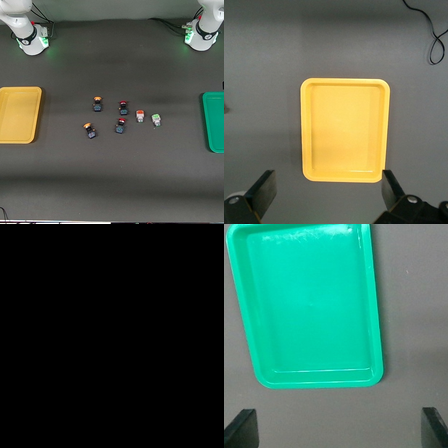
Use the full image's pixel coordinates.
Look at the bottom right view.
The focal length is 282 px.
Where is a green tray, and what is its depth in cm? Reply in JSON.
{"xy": [372, 288], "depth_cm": 49.0}
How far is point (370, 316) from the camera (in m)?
0.505
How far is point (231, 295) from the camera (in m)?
0.566
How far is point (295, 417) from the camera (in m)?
0.622
